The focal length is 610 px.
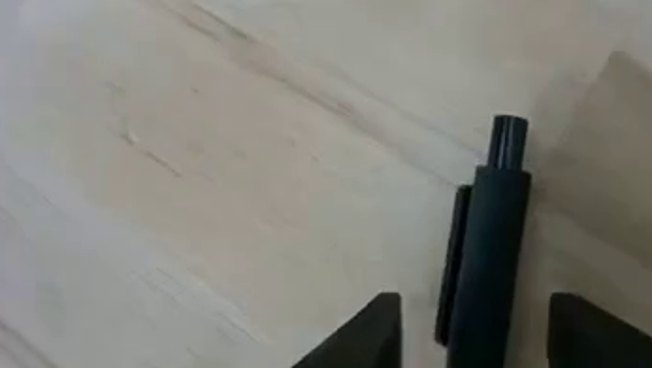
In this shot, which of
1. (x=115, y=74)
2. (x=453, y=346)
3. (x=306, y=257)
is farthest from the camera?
(x=115, y=74)

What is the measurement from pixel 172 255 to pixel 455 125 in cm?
6.6

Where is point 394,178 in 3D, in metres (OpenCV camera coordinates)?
(0.014, -0.001, 0.118)

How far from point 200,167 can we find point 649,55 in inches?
3.61

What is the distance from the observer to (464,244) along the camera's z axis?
10.2 cm

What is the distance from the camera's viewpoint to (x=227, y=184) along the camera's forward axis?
0.133 m

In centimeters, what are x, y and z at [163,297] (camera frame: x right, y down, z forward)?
(-3.4, 2.4, 13.6)

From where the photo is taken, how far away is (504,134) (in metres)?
0.099

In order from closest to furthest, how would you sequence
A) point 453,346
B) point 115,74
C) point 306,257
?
point 453,346 → point 306,257 → point 115,74

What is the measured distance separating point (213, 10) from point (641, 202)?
3.78 inches

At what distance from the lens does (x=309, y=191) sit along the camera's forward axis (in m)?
0.125

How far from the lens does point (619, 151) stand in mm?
102

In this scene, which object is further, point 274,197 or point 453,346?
point 274,197

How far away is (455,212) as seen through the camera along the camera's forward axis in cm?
11.0

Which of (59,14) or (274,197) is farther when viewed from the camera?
(59,14)

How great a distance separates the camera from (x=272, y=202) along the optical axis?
0.420 ft

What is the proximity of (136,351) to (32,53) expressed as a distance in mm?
74

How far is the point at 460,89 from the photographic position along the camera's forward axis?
0.115 m

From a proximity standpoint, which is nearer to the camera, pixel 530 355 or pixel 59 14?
pixel 530 355

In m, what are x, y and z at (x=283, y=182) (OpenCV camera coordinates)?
(-0.008, 0.000, 0.128)

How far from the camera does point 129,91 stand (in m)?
0.145

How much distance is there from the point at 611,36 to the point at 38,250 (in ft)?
0.431
